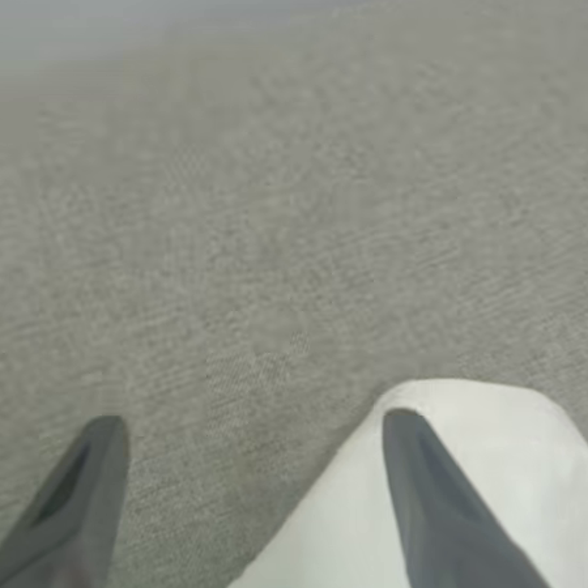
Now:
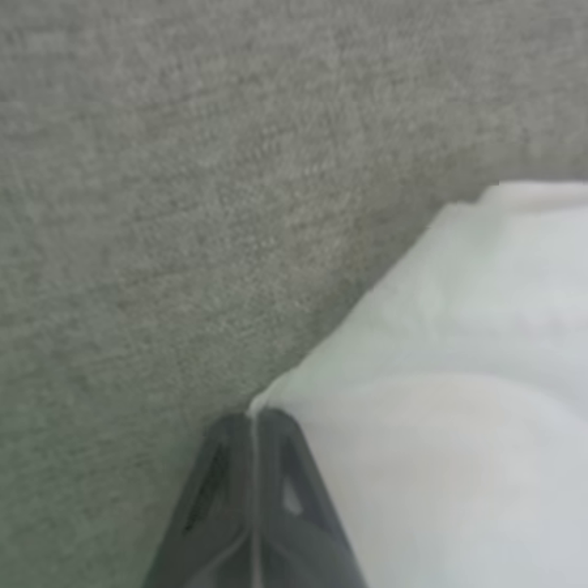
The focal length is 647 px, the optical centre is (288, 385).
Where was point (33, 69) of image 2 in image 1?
[86, 399]
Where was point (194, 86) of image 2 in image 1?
[173, 392]
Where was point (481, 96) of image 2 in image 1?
[348, 365]
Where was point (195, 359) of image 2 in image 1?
[184, 546]
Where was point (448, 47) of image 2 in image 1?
[322, 343]
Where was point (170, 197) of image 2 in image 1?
[163, 454]
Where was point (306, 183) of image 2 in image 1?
[243, 434]
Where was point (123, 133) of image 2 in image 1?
[135, 424]
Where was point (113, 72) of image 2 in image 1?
[128, 393]
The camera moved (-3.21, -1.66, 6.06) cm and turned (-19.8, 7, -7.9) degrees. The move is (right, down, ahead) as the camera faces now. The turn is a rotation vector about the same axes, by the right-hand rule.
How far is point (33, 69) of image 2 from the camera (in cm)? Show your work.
Match in image 1: (86, 399)
Lens distortion: small
Without the rotation = (86, 399) rotated by (19.8, -7, 7.9) degrees = (-5, 125)
Shift in y = 125 - 69 = 56 px
Pixels from centre = 125 - 385 = -260 px
Depth = (focal length * move down - pixels from centre * move ahead) / shift = (647 * (-1.66) - (-260) * 6.06) / 56 = (-1074.02 - (-1575.6)) / 56 = 501.58 / 56 = 9.0 cm
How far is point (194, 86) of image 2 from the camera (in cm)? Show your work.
Match in image 1: (173, 392)
Lens distortion: small
Without the rotation = (173, 392) rotated by (19.8, -7, 7.9) degrees = (95, 133)
Shift in x = 95 - 194 = -99 px
Pixels from centre = 95 - 288 = -193 px
Depth = (focal length * move right - pixels from centre * move ahead) / shift = (647 * (-3.21) - (-193) * 6.06) / (-99) = (-2076.87 - (-1169.58)) / (-99) = -907.29 / (-99) = 9.2 cm
